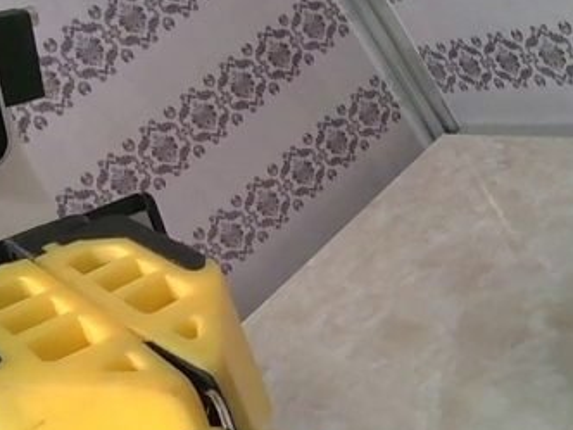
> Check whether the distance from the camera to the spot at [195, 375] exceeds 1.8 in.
Yes
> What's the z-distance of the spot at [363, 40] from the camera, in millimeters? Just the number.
860
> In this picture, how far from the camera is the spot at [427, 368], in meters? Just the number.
0.543
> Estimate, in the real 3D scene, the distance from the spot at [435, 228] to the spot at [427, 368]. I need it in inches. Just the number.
7.7
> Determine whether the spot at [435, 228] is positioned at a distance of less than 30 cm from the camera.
No
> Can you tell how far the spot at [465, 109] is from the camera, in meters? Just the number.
0.865
